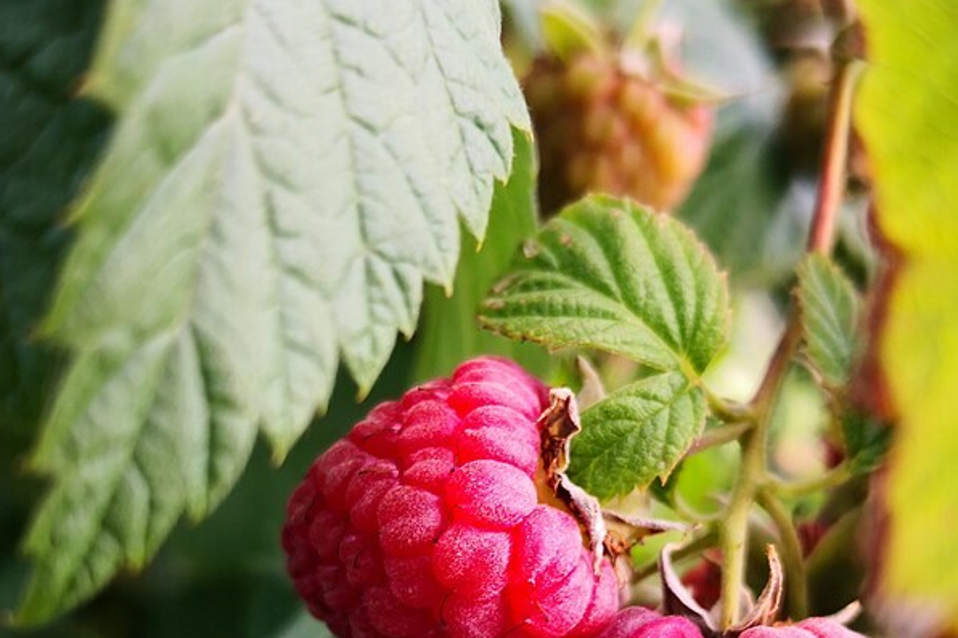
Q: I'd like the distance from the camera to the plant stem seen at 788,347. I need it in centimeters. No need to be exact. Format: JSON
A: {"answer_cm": 12}
